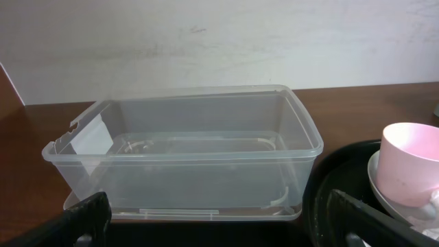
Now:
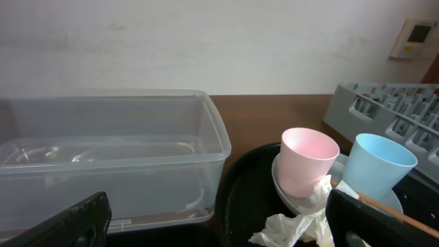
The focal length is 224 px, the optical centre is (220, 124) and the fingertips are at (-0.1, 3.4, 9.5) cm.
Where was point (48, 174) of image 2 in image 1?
[146, 164]
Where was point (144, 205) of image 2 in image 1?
[230, 198]
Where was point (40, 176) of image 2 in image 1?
[140, 165]
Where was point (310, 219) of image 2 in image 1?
[435, 234]
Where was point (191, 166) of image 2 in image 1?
[274, 162]
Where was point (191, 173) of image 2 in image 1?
[273, 170]
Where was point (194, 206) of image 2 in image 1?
[279, 203]
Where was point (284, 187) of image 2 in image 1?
[385, 192]
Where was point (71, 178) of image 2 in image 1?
[165, 168]
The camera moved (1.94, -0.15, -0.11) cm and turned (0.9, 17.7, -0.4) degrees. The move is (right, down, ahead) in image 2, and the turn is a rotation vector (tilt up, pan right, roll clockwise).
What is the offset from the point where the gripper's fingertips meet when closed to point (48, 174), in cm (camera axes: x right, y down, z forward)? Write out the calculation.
Same point in image 1: (146, 164)
Lens distortion: small, but there's too little parallax to triangulate reliably
Estimated depth ≈ 20.9 cm
Right of the camera ≈ -16.3 cm
Down from the camera ≈ 4.8 cm
Offset = (right, down, depth) - fingertips = (-16.3, 4.8, 20.9) - (-0.1, 3.4, 9.5) = (-16.2, 1.4, 11.4) cm
Between the fingers? no
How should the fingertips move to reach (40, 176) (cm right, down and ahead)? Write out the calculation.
Same point in image 1: (140, 165)
Lens distortion: small, but there's too little parallax to triangulate reliably
Estimated depth ≈ 20.9 cm
Right of the camera ≈ -17.0 cm
Down from the camera ≈ 5.0 cm
Offset = (right, down, depth) - fingertips = (-17.0, 5.0, 20.9) - (-0.1, 3.4, 9.5) = (-16.9, 1.6, 11.4) cm
Between the fingers? no
